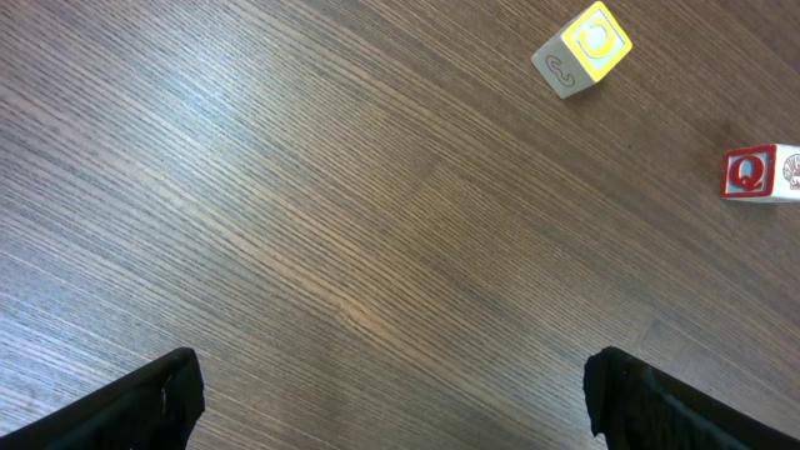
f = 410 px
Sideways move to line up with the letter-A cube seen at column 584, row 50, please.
With respect to the gripper tips, the lateral displacement of the letter-A cube seen at column 584, row 50 is 3.5 in to the right.
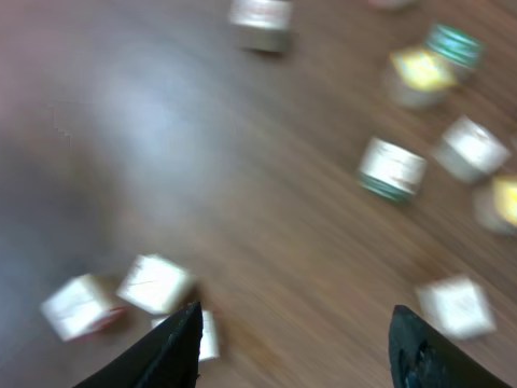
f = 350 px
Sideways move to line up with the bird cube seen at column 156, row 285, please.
With respect to the gripper tips, the lateral displacement of the bird cube seen at column 156, row 285 is 3.6 in to the left.
